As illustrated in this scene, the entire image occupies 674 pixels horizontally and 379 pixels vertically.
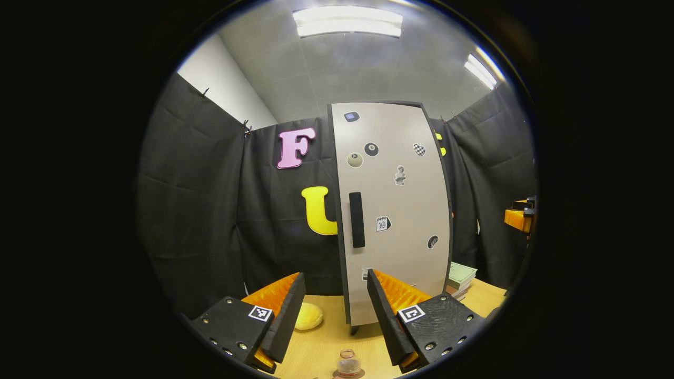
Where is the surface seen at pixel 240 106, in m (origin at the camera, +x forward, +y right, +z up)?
(1.975, -1.467, 1.493)

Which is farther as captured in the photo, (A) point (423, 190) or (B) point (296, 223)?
(B) point (296, 223)

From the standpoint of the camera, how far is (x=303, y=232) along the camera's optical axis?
1.029 metres

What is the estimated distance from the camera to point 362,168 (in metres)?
0.562

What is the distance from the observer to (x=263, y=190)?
3.864ft

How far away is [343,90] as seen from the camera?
7.682 feet

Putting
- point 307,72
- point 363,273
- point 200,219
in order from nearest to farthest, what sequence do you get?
point 363,273, point 200,219, point 307,72

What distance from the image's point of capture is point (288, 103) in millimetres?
2735

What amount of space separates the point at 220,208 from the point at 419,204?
1298 mm

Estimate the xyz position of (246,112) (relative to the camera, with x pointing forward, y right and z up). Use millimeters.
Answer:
(2134, -1426, 1440)

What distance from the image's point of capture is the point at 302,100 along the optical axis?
264.3cm

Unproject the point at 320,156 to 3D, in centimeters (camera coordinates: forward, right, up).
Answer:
(117.0, -10.3, 28.5)

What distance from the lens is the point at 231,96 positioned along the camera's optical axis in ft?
5.677

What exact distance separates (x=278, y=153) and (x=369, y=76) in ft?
6.757

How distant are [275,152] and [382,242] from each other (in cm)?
110.4

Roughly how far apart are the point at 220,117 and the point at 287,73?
1624 mm

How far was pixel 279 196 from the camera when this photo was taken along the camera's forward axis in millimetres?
1133

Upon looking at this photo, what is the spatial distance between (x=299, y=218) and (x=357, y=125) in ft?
2.454

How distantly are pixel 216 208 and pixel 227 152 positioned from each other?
57.9cm

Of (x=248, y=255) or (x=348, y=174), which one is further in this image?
(x=248, y=255)

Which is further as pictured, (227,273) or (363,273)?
(227,273)

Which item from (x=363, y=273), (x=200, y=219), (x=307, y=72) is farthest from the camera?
(x=307, y=72)

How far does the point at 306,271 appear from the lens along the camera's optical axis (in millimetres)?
965
